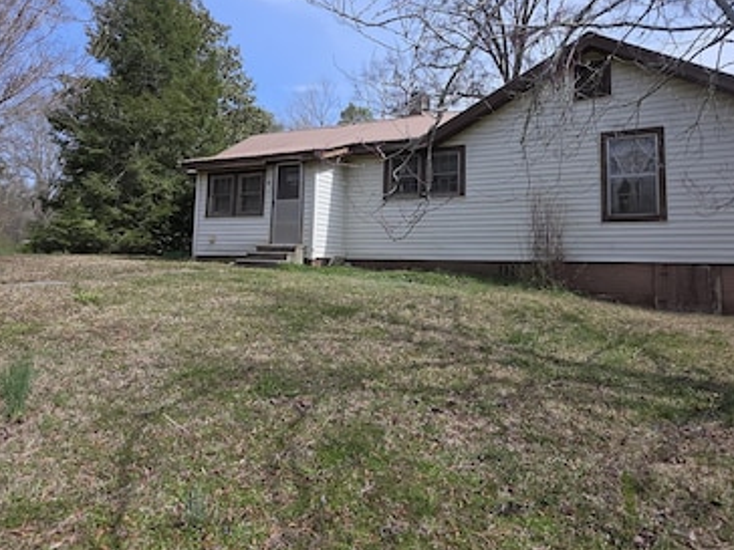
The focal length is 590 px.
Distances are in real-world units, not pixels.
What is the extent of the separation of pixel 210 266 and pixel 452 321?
6724 mm

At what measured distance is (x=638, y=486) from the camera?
10.4ft

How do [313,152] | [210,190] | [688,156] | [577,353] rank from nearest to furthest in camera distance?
[577,353]
[688,156]
[313,152]
[210,190]

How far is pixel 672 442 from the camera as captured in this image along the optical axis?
3680 mm

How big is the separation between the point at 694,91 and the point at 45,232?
1851 cm

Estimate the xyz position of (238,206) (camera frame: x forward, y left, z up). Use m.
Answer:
(15.08, 3.18, 1.80)

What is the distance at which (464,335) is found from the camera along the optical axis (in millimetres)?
6222

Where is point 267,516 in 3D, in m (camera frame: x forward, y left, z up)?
(2.94, 0.45, -1.11)

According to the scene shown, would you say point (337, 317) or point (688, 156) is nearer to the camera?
point (337, 317)

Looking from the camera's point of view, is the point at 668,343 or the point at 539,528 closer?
the point at 539,528

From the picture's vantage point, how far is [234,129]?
82.2ft

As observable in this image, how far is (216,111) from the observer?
22.4 metres

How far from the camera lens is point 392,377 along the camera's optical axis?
15.7ft

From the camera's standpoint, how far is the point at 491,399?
14.3 feet

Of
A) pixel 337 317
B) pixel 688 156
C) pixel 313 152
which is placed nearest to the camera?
pixel 337 317

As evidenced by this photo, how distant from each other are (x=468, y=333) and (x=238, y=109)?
2176cm

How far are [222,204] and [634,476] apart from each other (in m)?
13.5

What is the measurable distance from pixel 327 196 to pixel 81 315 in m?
7.67

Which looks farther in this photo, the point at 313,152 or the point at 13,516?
the point at 313,152

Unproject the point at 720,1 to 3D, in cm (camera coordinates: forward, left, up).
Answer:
(415, -275, 213)

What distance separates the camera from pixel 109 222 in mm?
18830

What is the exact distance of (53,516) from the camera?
296 cm

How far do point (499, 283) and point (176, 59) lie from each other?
1523 cm
